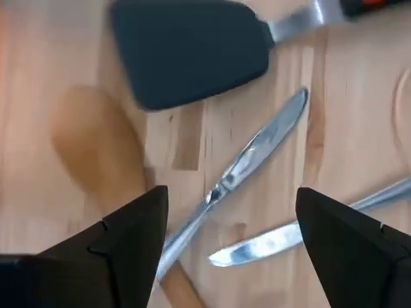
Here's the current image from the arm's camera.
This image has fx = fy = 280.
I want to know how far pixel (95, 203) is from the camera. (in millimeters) Around 238 mm
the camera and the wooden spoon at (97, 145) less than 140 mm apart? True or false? False
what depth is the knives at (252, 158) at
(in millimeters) Around 245 mm
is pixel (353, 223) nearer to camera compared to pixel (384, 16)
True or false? True
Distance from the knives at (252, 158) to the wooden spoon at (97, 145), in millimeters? Around 134 mm
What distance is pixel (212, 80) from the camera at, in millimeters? Around 219 mm
